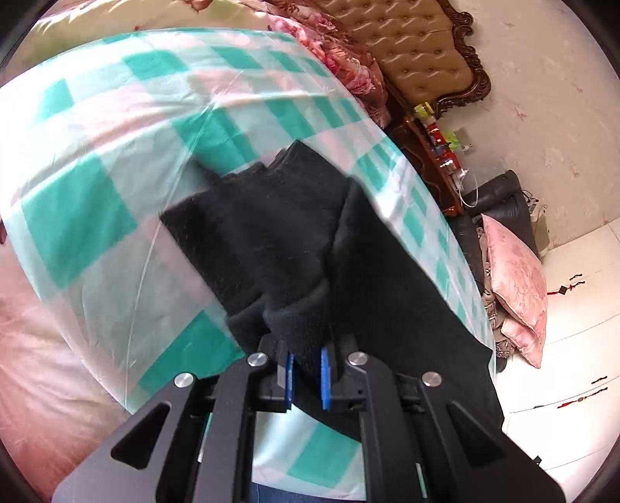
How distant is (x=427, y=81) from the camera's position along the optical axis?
0.939 meters

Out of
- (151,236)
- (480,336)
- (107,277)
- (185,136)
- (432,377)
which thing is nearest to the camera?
(432,377)

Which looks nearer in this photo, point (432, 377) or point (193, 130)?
point (432, 377)

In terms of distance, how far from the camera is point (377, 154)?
0.390m

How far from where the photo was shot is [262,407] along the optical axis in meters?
0.064

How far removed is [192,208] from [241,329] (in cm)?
7.3

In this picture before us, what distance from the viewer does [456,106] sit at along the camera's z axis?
1.014m

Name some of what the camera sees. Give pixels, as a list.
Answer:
- pants (279, 231)
- cloth (78, 216)

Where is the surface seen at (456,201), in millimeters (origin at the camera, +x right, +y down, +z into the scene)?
(744, -277, 1029)

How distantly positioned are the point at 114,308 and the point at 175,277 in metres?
0.039

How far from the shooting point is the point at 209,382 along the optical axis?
0.226ft

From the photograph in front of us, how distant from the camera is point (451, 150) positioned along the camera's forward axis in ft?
3.645

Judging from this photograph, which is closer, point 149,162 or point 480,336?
point 149,162

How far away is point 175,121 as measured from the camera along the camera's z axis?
132mm

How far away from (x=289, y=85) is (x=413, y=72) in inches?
47.38

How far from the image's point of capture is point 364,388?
0.065 meters

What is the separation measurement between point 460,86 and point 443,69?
13.2 centimetres

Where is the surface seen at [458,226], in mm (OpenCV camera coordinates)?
(736, -143, 1017)
